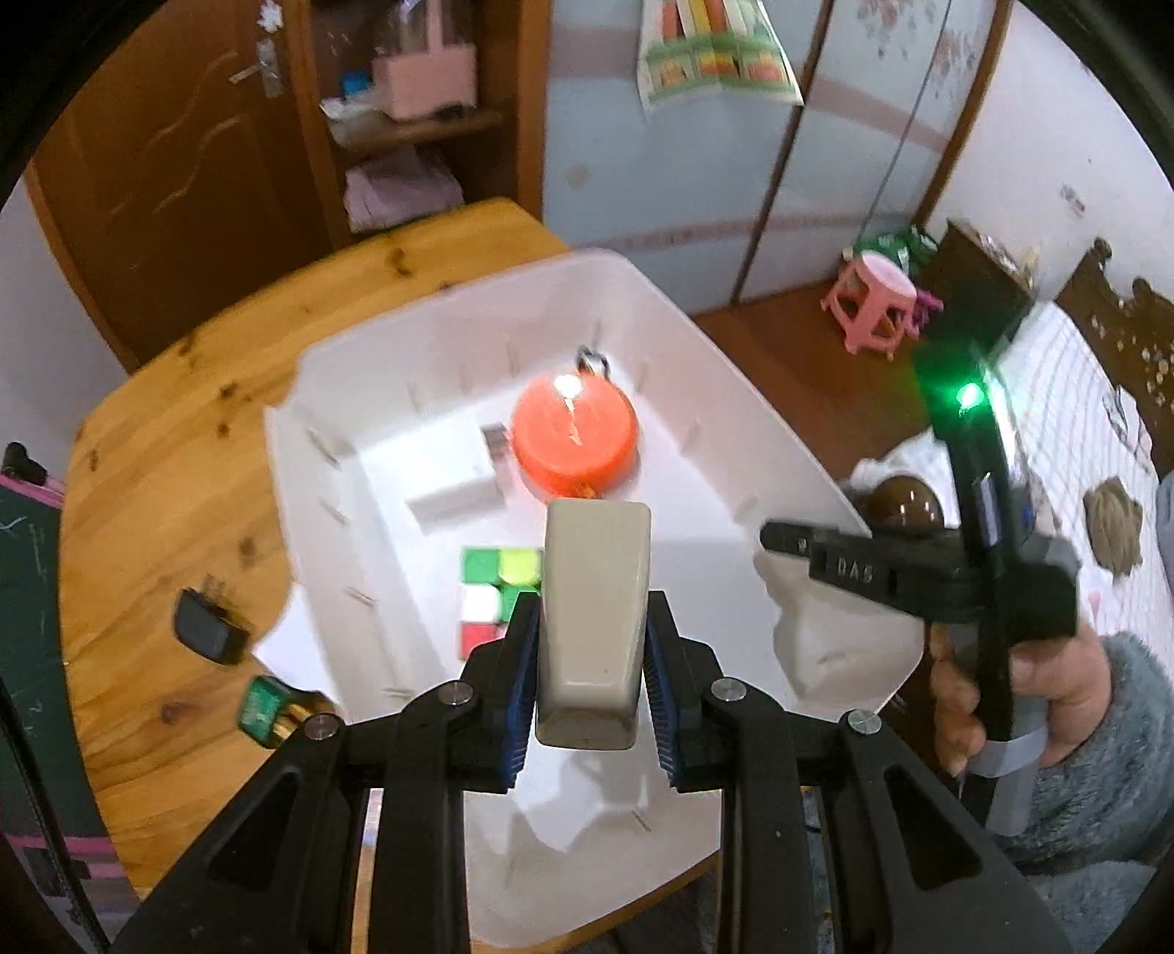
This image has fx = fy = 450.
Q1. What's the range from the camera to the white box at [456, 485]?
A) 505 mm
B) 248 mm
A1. B) 248 mm

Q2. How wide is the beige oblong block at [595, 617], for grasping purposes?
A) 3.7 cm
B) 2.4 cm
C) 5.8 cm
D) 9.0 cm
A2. B) 2.4 cm

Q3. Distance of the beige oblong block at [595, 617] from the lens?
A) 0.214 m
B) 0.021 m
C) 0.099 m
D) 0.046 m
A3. C) 0.099 m

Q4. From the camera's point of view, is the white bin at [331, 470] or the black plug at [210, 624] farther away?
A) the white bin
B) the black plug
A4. A) the white bin

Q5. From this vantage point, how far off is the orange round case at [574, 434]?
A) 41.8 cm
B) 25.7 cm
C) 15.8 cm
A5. B) 25.7 cm

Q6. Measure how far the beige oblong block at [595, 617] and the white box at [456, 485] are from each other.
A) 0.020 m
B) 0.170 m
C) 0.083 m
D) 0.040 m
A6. B) 0.170 m

